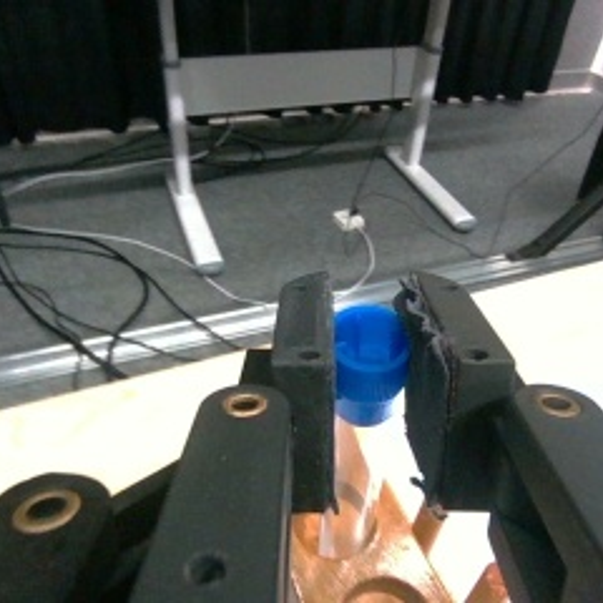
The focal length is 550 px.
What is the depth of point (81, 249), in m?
1.396
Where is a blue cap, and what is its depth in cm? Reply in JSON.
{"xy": [370, 363], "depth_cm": 9.5}
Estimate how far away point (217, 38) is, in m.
1.647
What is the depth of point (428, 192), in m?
1.649
